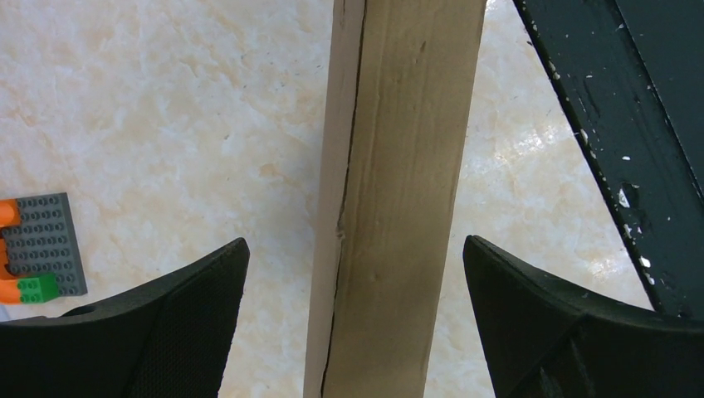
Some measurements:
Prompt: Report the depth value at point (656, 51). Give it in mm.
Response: ~291 mm

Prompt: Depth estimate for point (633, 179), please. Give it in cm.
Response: ~31.1 cm

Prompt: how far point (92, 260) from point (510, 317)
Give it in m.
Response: ~0.500 m

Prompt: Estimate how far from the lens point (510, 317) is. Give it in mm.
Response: ~102 mm

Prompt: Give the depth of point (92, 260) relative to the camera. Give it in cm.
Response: ~43.6 cm

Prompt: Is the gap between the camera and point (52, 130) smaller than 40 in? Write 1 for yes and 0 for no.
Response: 1

